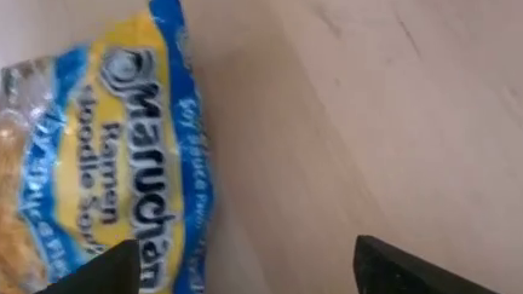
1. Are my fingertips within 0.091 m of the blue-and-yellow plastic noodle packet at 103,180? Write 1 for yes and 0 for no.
1
